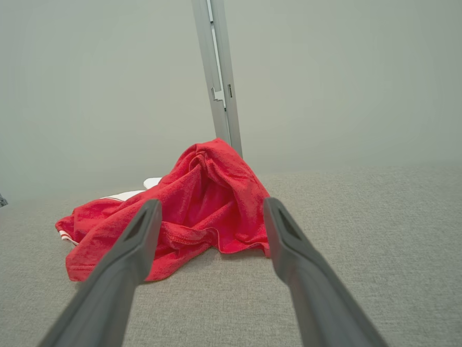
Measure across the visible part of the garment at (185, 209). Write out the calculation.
Real span ≈ 26.3 cm
Endpoints: (63, 237), (267, 191)
Span in the image = √((267 − 63)² + (237 − 191)²) = 209 px
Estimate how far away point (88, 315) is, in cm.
6.1
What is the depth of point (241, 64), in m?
0.681
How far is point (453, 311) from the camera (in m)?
0.196
